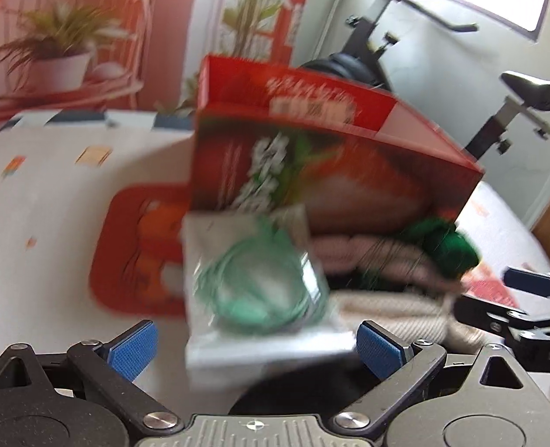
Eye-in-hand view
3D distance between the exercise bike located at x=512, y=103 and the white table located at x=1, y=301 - 117.1 cm
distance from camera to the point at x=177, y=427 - 5.4 cm
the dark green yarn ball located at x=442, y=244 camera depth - 28.7 cm
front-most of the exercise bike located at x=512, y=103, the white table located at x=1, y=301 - The white table
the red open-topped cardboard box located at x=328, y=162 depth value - 27.4 cm
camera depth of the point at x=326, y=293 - 23.7 cm
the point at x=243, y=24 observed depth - 80.5 cm
